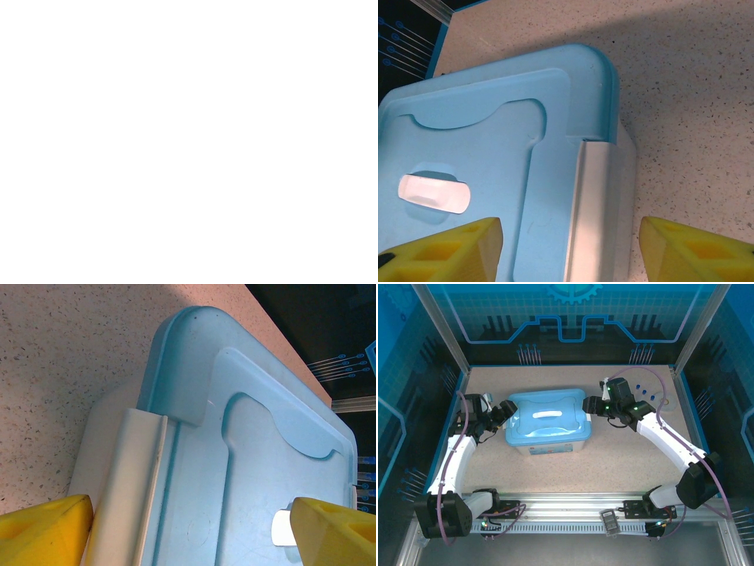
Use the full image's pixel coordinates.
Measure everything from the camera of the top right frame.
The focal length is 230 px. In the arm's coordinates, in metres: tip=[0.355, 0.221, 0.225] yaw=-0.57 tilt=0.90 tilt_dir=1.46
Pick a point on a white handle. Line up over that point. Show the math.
White handle: at (434, 192)
Where the gripper would land: (603, 226)
Offset right in the image ≈ -0.154 m
Offset up in the image ≈ 0.027 m
Image right, in the arm's axes = (cos(yaw), sin(yaw)) = (cos(-0.57), sin(-0.57)) = (0.842, -0.540)
Image up, in the arm's axes = (-sin(yaw), cos(yaw)) = (0.540, 0.842)
Move = offset right × image right + offset up × image up = -0.154 × (0.842, -0.540) + 0.027 × (0.540, 0.842) = (-0.115, 0.106) m
Target = tip + move = (0.355, 0.221) + (-0.115, 0.106) = (0.240, 0.327) m
Length of the move = √((-0.115)² + 0.106²) = 0.156 m
Lined up before the move (within 0.02 m)? 0.156 ≥ 0.02, so no
